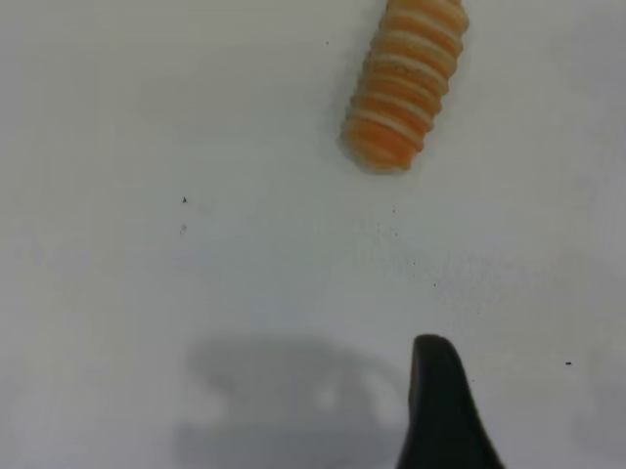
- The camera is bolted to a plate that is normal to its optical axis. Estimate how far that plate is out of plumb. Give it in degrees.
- About 79°.
